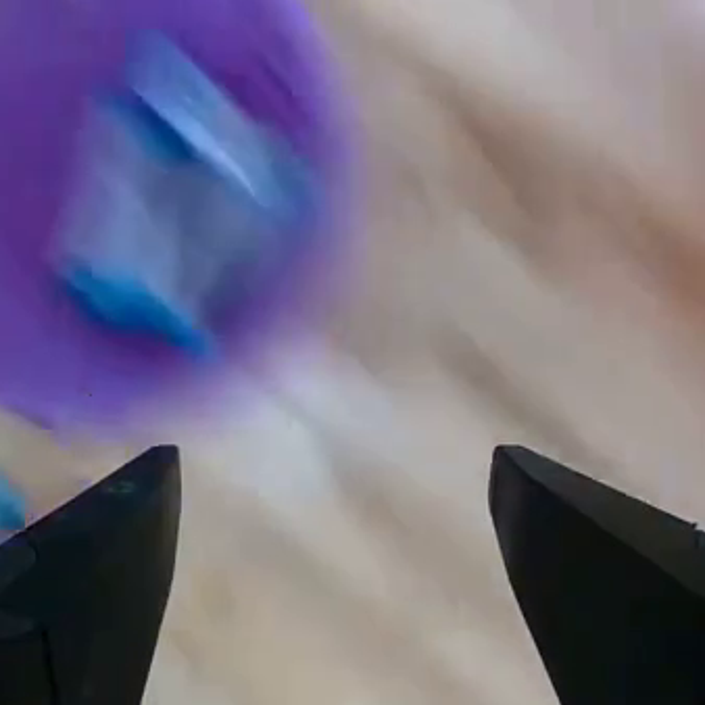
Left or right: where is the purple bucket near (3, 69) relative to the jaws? left
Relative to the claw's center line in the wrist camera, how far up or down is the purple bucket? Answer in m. 0.072 up
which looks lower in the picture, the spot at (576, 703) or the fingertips the spot at (576, 703)
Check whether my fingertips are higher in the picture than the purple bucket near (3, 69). no
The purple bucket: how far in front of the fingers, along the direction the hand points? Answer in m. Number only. 0.205
